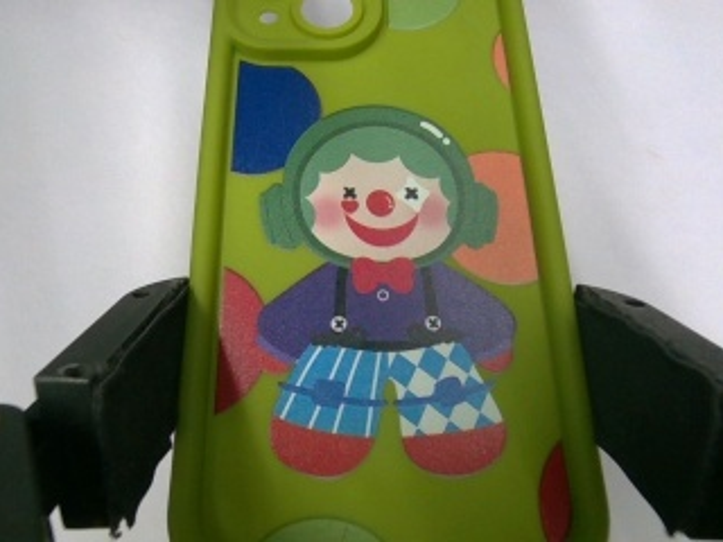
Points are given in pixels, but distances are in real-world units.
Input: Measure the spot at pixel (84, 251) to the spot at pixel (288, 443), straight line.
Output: 0.106 m.
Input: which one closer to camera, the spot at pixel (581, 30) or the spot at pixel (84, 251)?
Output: The spot at pixel (84, 251).
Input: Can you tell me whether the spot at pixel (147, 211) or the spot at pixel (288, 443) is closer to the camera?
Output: The spot at pixel (288, 443).
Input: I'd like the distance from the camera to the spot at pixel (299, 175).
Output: 0.091 m.
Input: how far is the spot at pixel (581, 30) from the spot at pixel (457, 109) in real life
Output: 0.128 m.
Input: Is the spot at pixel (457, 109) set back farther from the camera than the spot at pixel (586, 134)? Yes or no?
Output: No.
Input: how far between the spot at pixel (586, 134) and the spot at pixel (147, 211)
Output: 0.150 m.
